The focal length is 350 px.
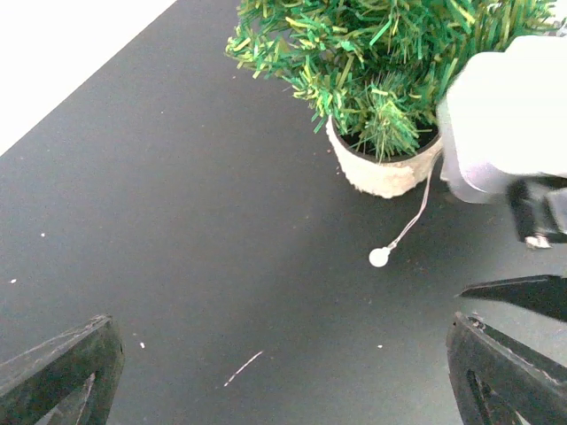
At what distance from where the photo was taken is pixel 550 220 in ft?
0.299

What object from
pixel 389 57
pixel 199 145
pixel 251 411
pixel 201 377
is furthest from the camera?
pixel 199 145

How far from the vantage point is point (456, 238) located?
11.98 inches

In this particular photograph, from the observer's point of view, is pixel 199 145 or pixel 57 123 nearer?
pixel 199 145

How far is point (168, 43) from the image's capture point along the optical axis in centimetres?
53.2

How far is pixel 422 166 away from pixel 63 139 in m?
0.471

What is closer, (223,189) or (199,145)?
(223,189)

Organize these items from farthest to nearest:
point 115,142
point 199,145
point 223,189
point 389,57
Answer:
point 115,142, point 199,145, point 223,189, point 389,57

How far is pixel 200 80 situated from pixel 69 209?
0.237 metres

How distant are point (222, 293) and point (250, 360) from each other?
0.067m

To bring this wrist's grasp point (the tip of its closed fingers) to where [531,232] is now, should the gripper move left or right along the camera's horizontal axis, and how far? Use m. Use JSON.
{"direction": "right", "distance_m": 0.067}

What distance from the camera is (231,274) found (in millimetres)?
335

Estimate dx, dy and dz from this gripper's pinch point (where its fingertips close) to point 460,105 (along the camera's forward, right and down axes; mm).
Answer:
(16, 56, -69)

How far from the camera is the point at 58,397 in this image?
6.9 cm

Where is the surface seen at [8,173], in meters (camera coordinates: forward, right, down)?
(0.475, -0.381, -0.057)

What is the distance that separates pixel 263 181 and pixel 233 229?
0.202ft

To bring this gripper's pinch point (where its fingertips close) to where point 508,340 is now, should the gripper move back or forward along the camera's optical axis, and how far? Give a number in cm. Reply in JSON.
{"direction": "back", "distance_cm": 1.8}

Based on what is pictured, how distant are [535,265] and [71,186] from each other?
1.660 feet

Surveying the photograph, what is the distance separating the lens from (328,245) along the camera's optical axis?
32.7 centimetres

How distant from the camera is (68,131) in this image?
1.603ft

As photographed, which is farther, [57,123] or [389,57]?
[57,123]

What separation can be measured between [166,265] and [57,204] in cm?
19.0

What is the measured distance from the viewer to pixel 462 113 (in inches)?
4.38

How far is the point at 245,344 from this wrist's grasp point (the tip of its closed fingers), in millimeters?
224

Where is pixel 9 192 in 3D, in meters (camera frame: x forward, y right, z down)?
(0.458, -0.366, -0.030)

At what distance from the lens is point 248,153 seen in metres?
0.398

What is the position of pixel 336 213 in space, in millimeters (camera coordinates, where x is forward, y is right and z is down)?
(341, 50, -1)
